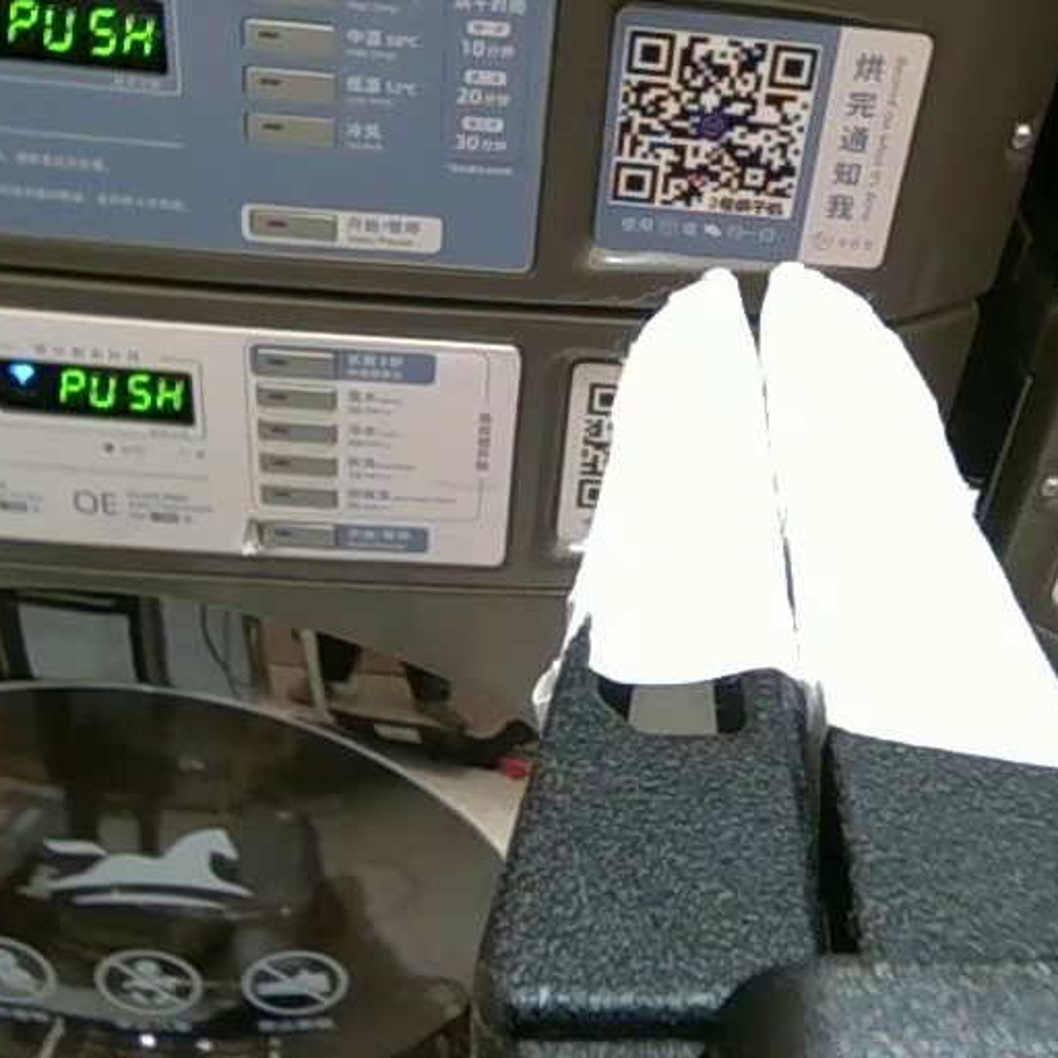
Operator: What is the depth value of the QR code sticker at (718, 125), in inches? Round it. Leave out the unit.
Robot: 17
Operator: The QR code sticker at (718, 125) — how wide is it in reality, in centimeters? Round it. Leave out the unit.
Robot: 10
